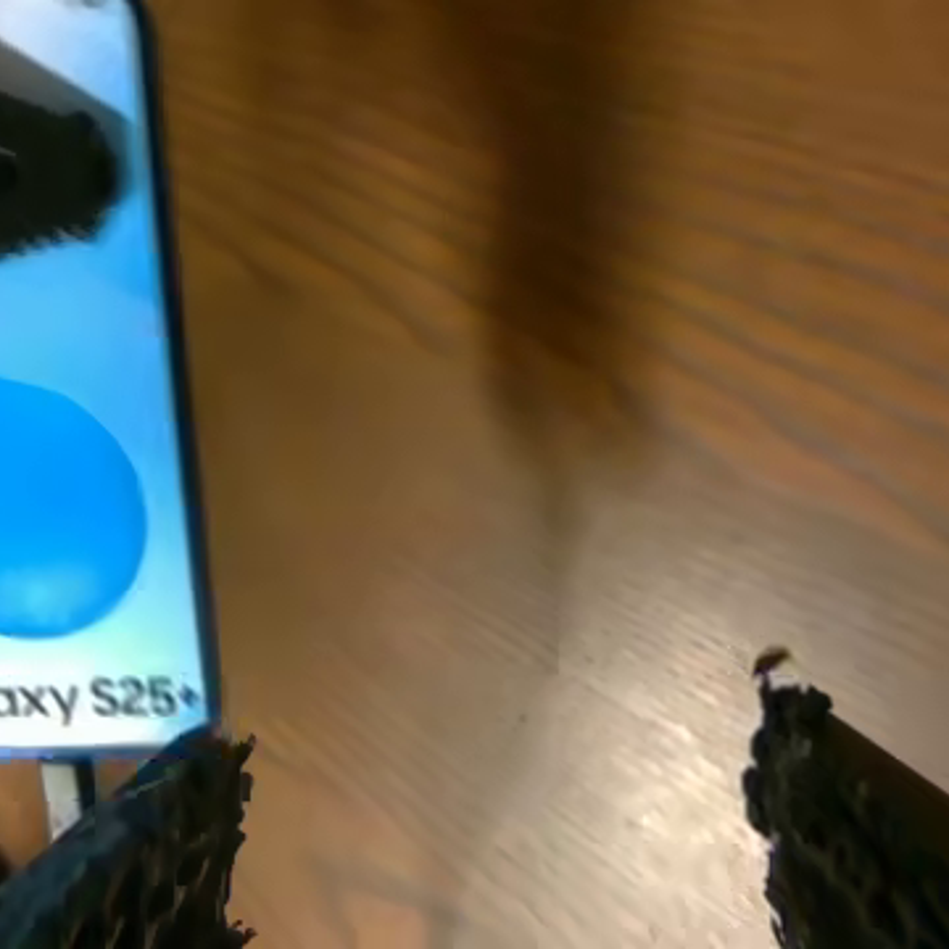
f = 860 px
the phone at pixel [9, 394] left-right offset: 9.1 cm left
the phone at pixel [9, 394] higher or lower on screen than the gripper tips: higher
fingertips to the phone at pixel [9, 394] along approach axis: 8.7 cm
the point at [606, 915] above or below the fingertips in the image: below
